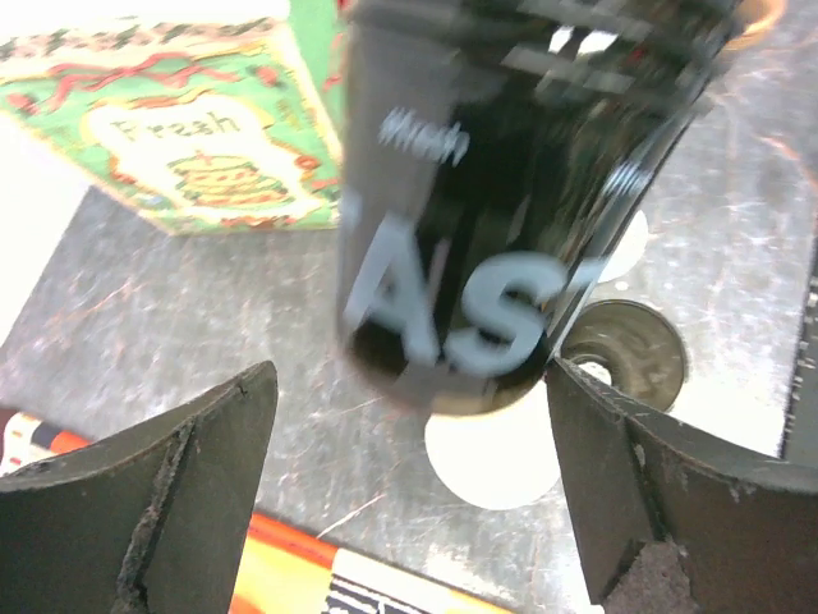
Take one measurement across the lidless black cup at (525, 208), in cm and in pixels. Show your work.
Actual span ≈ 6.6 cm
Endpoints: (342, 201), (633, 213)
Span in the image = sqrt((633 - 342)^2 + (213 - 201)^2) = 291 px
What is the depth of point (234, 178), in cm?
39.7
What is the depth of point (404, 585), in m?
0.388
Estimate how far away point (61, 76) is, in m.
0.282
